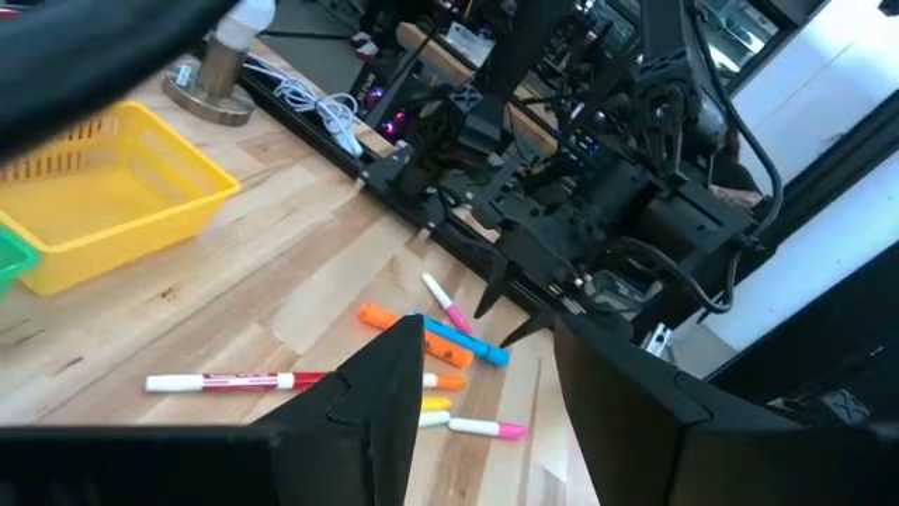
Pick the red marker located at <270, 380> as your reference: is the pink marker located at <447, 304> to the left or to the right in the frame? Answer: right
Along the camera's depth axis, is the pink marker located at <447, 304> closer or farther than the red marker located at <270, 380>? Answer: farther
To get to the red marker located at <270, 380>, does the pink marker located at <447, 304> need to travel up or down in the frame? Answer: down
